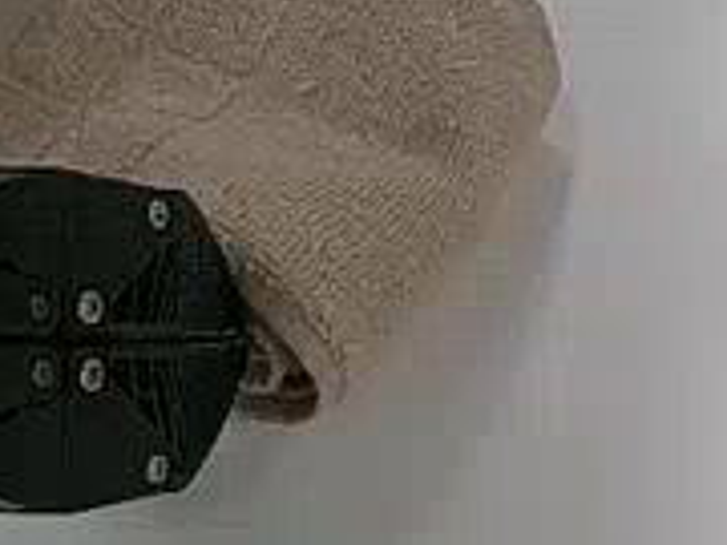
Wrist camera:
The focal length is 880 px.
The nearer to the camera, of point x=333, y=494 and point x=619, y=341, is point x=333, y=494.
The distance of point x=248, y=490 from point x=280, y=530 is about 14 millimeters.
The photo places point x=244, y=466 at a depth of 229 millimeters.
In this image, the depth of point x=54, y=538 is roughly 213 millimeters.
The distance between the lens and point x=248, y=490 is 226 millimeters.
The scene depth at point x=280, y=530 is 219 millimeters.
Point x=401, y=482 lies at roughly 231 millimeters from the camera.
